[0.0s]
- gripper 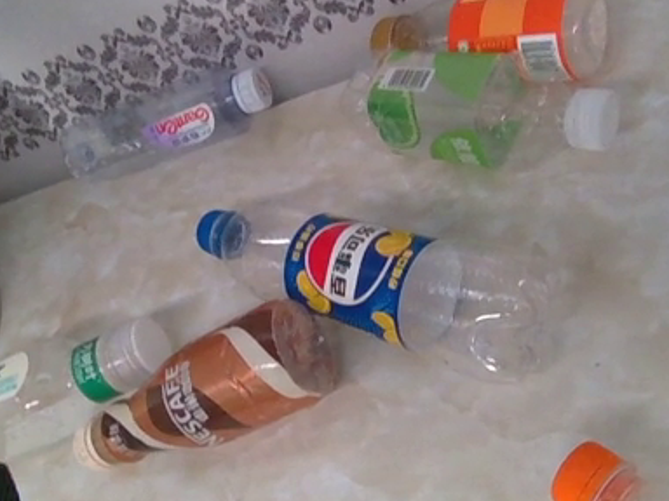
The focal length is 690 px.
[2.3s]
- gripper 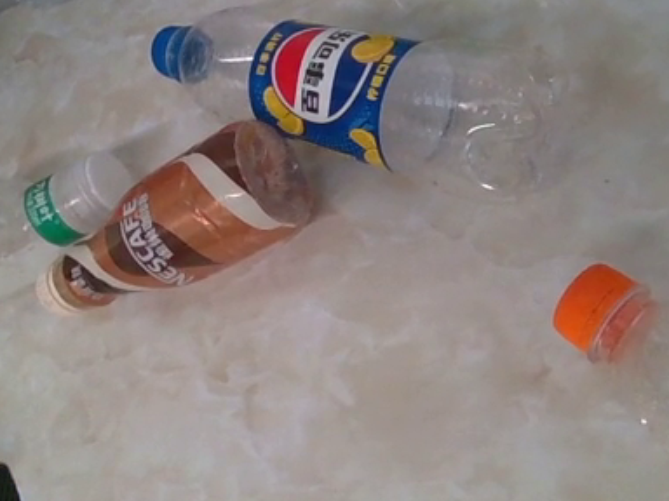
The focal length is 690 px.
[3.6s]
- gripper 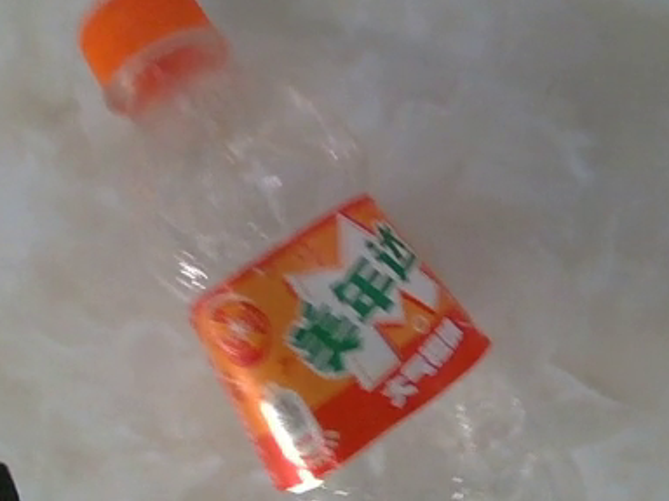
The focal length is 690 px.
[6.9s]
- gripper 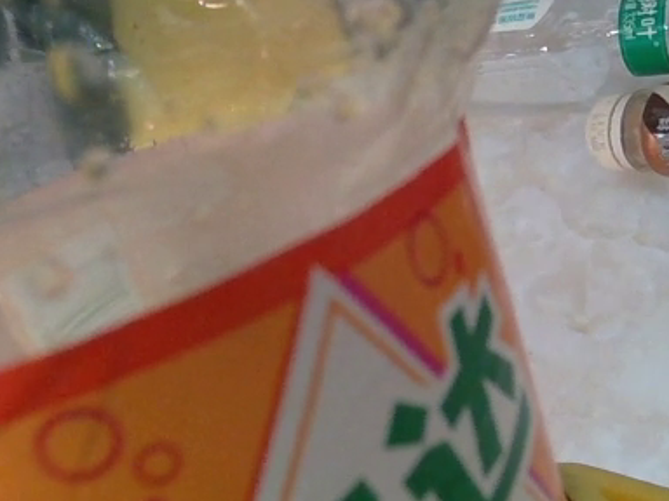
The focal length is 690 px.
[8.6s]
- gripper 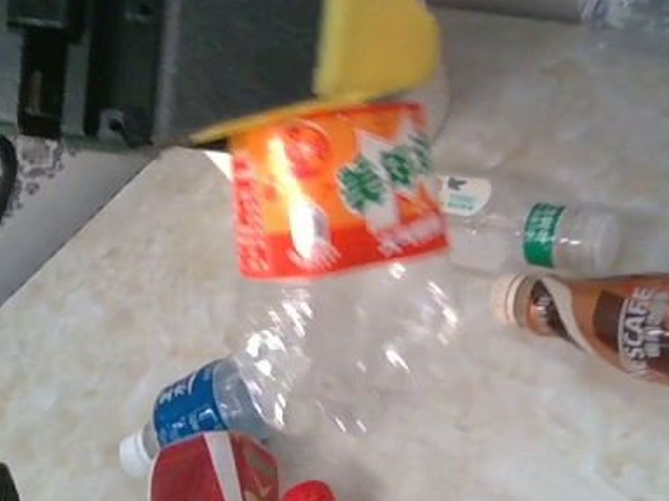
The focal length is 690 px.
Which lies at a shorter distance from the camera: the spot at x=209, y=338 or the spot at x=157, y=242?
spot at x=209, y=338

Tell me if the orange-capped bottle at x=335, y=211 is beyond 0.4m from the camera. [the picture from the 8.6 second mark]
No

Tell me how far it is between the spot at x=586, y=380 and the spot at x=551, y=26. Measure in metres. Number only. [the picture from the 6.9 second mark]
0.148

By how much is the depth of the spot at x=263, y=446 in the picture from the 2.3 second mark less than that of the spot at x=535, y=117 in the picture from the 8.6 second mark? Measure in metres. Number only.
0.226

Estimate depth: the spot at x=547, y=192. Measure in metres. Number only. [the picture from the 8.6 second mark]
0.488

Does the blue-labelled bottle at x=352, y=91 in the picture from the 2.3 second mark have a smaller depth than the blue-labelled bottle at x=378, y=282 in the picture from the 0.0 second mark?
Yes

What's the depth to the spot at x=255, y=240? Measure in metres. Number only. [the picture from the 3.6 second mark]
0.135

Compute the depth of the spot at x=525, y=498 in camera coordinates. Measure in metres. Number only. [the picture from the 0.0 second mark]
0.303

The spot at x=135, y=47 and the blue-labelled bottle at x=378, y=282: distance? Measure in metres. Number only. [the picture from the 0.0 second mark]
0.319

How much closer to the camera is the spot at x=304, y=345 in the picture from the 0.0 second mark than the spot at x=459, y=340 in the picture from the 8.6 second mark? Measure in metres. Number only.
0.085

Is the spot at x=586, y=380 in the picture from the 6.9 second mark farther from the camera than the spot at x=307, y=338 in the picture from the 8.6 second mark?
No

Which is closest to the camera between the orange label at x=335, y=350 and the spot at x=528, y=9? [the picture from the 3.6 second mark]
orange label at x=335, y=350

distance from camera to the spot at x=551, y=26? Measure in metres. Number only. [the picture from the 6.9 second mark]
0.286

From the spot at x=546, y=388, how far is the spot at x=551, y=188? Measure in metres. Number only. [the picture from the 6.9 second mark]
0.095

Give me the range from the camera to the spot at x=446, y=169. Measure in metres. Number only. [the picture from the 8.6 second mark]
0.547

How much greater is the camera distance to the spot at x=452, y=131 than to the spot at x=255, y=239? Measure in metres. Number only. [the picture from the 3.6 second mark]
0.056

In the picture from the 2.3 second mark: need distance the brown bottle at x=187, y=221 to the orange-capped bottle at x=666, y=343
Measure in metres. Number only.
0.201

